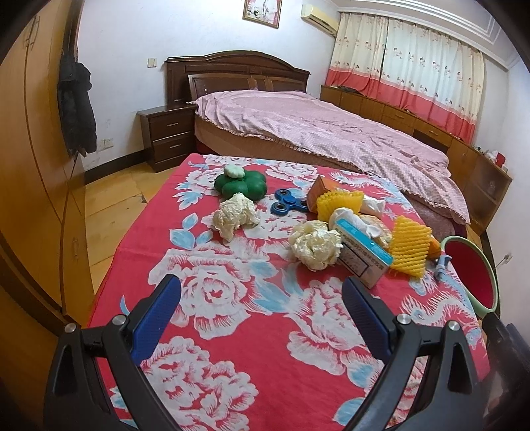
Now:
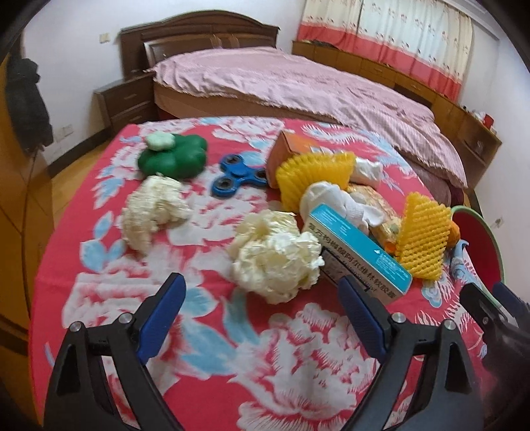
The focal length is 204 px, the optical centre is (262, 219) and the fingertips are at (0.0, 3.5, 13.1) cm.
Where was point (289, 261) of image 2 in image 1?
[325, 241]
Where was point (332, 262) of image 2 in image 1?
[347, 252]
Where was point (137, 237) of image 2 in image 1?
[228, 228]
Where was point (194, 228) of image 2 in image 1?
[262, 230]
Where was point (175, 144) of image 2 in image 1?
[244, 175]
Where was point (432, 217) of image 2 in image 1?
[414, 232]
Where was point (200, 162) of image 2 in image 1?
[264, 190]
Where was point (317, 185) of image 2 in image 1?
[339, 209]
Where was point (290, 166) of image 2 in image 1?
[325, 197]
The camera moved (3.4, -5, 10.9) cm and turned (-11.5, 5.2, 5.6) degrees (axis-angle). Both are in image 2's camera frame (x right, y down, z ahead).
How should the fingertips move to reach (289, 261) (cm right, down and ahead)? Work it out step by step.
Match in image 1: (325, 241)
Lens distortion: small
With the camera's turn undone = (325, 241) rotated by (11.5, -5.2, -5.6) degrees = (305, 195)
Shift in y = 195 - 261 = -66 px
Pixels from centre = 195 - 219 = -24 px
Depth = (focal length * move down - pixels from centre * move ahead) / shift = (204 * (-5) - (-24) * 10.9) / (-66) = (-1020 - (-261.6)) / (-66) = -758.4 / (-66) = 11.5 cm
Right of the camera = (x - centre x) * depth / focal length = (289 - 262) * 11.5 / 204 = 1.5 cm
Down from the camera = (y - centre y) * depth / focal length = (261 - 219) * 11.5 / 204 = 2.4 cm
From the fingertips = (right, down, depth) - fingertips = (1.5, 2.4, 11.5) - (0.0, 3.5, 13.1) = (1.5, -1.1, -1.6) cm
Would the fingertips close on that exact spot? maybe
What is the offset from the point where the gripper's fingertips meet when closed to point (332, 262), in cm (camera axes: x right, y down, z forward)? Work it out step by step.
Match in image 1: (347, 252)
Lens distortion: small
With the camera's turn undone = (347, 252) rotated by (11.5, -5.2, -5.6) degrees = (326, 203)
Shift in y = 203 - 262 = -59 px
Pixels from centre = 203 - 219 = -16 px
Depth = (focal length * move down - pixels from centre * move ahead) / shift = (204 * (-5) - (-16) * 10.9) / (-59) = (-1020 - (-174.4)) / (-59) = -845.6 / (-59) = 14.3 cm
Right of the camera ~ 5.1 cm
Down from the camera ~ 3.2 cm
From the fingertips = (right, down, depth) - fingertips = (5.1, 3.2, 14.3) - (0.0, 3.5, 13.1) = (5.1, -0.3, 1.2) cm
Would the fingertips close on that exact spot? no
